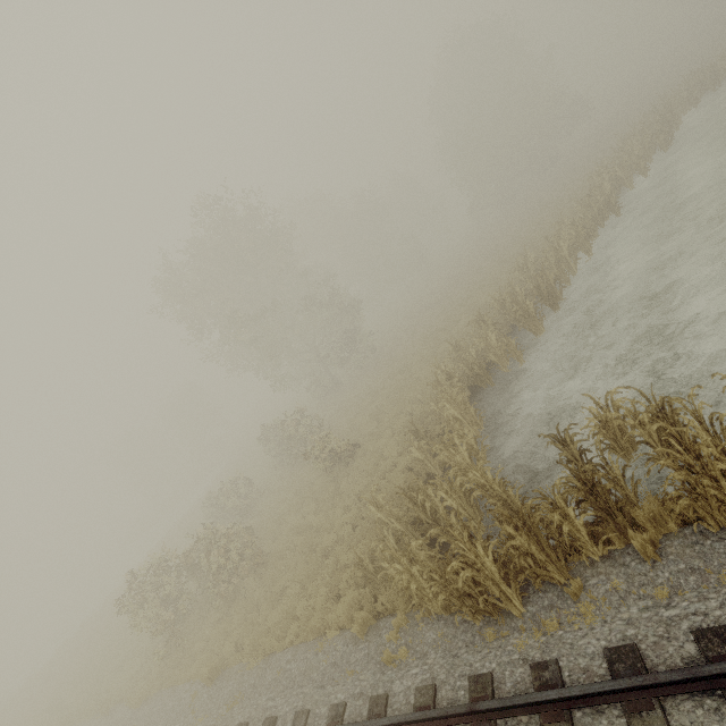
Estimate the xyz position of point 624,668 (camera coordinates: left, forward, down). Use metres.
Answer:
(-3.20, 4.45, 3.74)

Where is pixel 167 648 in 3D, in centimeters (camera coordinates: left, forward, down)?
(772, 1431, 1125)

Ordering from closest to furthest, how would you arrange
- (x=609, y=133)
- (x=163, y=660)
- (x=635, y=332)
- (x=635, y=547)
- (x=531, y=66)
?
(x=635, y=547), (x=635, y=332), (x=163, y=660), (x=609, y=133), (x=531, y=66)

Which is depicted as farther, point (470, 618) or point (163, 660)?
point (163, 660)

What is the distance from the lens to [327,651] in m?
8.40

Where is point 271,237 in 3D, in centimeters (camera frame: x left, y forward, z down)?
(662, 2631, -909)

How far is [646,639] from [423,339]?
20.3m

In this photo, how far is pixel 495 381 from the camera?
46.0ft

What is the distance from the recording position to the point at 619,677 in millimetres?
4402

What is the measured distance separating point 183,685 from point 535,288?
18.7 meters

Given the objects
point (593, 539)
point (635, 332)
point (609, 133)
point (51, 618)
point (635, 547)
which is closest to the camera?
point (635, 547)

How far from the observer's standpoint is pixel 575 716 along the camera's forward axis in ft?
14.6

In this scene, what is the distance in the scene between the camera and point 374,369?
27594 millimetres

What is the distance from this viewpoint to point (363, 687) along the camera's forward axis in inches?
268

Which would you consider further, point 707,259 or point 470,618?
point 707,259

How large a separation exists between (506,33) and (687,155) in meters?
30.0

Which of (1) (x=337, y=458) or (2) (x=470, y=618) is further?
(1) (x=337, y=458)

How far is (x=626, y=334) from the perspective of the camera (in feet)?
35.9

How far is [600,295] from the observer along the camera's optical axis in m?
13.7
